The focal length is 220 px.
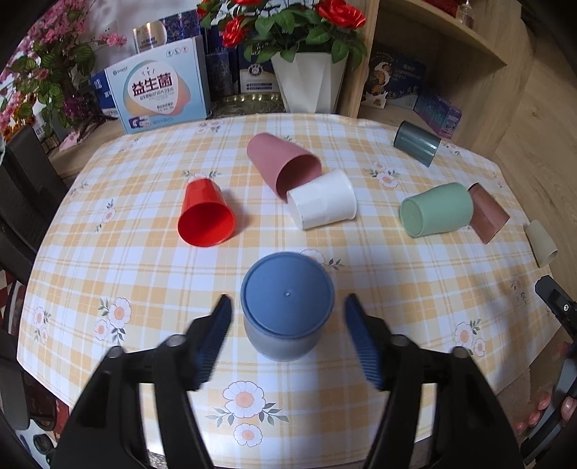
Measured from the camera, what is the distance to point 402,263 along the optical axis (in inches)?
10.10

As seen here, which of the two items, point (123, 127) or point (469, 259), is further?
point (123, 127)

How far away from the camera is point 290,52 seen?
0.288m

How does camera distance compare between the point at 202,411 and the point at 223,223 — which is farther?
the point at 223,223

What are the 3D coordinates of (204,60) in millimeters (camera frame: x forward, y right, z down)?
(405, -214, -462)

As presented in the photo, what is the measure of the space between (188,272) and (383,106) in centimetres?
73.9

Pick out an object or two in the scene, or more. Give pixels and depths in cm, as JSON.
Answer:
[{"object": "blue cup", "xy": [287, 305], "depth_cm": 11.6}, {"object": "checked tablecloth", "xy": [108, 259], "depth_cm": 23.9}]

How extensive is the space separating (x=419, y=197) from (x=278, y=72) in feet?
1.274

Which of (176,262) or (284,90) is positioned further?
(284,90)

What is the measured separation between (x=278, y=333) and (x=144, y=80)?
637 millimetres

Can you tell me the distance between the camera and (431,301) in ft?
0.745

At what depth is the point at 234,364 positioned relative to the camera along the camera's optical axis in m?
0.186

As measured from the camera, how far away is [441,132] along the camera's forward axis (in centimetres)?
54.0

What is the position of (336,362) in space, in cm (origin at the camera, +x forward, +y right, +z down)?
(19.1, 4.9, 12.1)

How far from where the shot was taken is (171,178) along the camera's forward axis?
0.328m

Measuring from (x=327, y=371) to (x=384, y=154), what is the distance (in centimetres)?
39.5

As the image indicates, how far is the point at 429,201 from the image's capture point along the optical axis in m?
0.246

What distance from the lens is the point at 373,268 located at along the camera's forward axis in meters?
0.251
